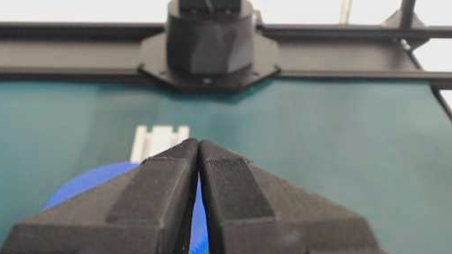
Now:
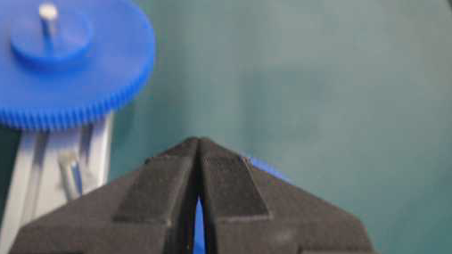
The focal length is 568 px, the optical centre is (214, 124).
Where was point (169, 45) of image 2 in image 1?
hidden
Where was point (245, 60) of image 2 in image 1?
hidden
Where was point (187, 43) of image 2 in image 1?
hidden
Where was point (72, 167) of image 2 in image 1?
out of view
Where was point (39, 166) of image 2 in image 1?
out of view
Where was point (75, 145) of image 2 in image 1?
out of view
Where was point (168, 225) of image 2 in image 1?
on the gripper
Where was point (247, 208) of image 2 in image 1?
on the gripper
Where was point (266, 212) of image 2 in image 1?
on the gripper
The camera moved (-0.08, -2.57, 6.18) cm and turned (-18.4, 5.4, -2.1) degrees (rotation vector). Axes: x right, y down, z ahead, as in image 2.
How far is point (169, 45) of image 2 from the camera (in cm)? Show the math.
In image 1: hidden, so can't triangulate
Depth by eye: about 51.2 cm
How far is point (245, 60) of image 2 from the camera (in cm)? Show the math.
In image 1: hidden, so can't triangulate
Depth by eye: about 50.9 cm
